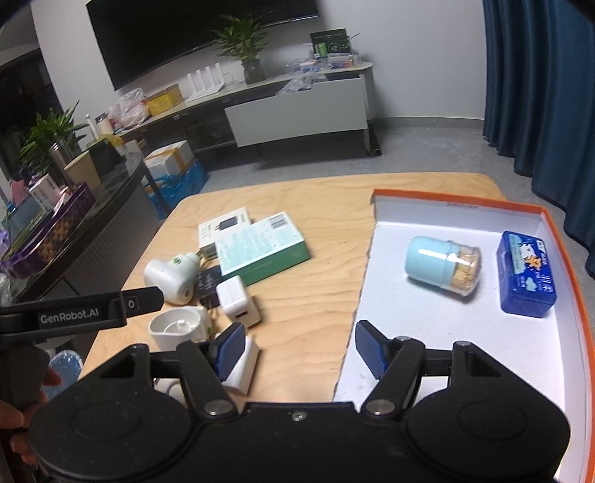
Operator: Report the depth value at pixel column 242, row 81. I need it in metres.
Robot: Looks like 1.306 m.
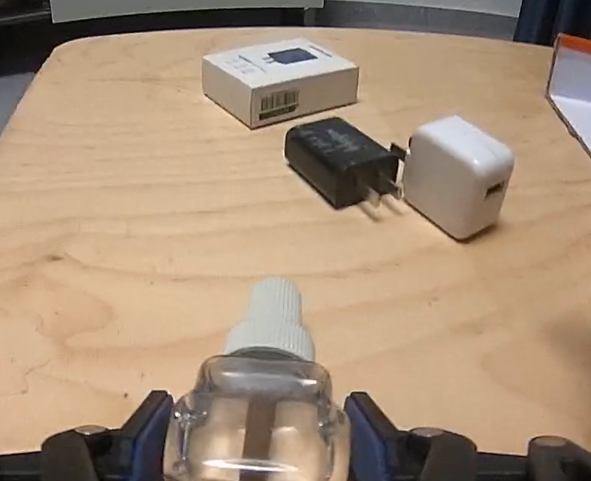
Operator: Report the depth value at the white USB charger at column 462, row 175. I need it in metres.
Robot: Looks like 0.225 m.
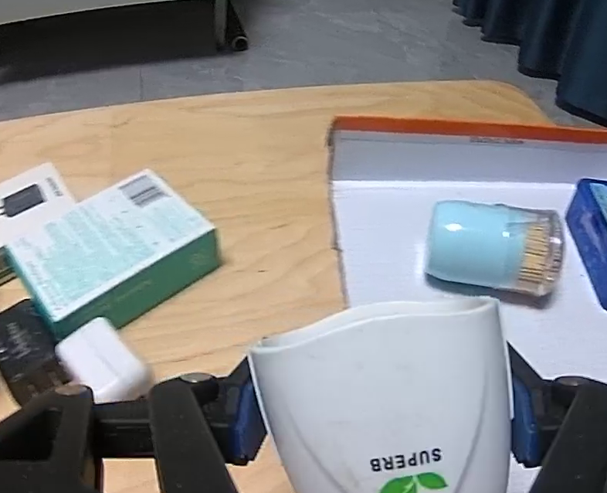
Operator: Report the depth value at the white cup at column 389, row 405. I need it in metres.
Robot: Looks like 0.103 m.
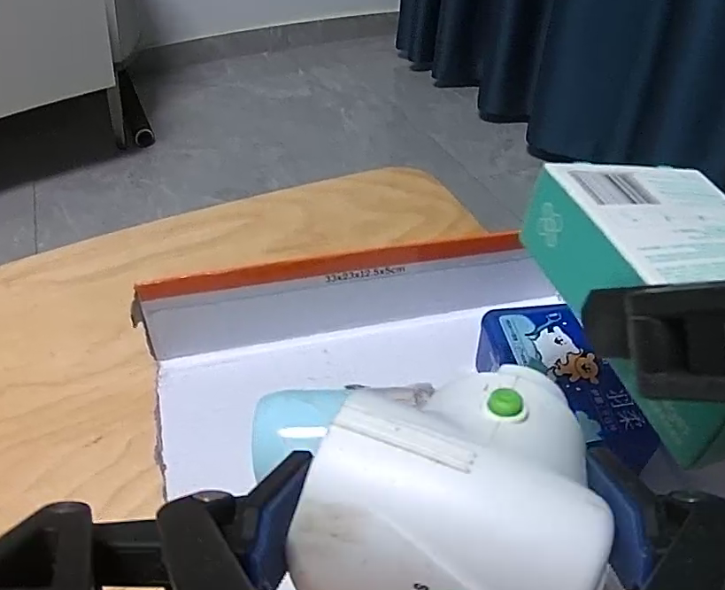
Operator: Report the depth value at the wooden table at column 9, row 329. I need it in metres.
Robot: Looks like 0.345 m.
